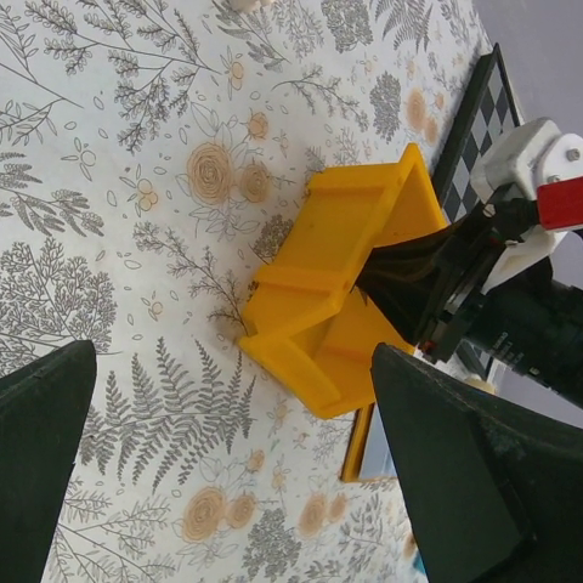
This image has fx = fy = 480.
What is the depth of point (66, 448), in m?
0.125
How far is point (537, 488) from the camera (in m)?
0.068
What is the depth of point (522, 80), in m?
0.680
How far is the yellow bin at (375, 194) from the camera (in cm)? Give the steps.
Actual size ≈ 19.0 cm
Edges: (289, 388), (422, 160)
Size in pixels = √((422 − 289)² + (388 − 160)²) = 264 px
Distance = focal length × actual size / size in pixels = 480 × 19.0 / 264 = 34.5 cm
